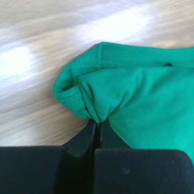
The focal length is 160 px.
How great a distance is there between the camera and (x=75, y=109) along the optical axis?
0.135m

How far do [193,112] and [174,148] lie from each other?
0.043 metres

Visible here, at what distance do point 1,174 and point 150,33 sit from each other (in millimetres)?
157

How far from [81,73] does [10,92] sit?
5.9 centimetres

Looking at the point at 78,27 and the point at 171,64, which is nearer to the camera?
the point at 78,27

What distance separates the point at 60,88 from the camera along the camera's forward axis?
0.444 ft

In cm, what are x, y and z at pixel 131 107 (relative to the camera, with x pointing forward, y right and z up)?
(14.9, 3.3, -1.0)

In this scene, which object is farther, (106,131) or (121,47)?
(121,47)

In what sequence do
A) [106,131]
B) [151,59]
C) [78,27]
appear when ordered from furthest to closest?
[151,59]
[78,27]
[106,131]

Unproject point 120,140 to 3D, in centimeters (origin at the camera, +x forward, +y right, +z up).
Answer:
(8.6, 1.3, -2.4)

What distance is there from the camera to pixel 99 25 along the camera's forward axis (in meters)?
0.136

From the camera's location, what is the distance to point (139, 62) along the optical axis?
0.150 meters

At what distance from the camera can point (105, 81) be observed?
0.452ft

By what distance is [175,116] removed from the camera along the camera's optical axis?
0.157m

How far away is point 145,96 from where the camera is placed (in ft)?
0.492

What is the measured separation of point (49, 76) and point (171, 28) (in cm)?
12.7

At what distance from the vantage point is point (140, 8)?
0.142 metres
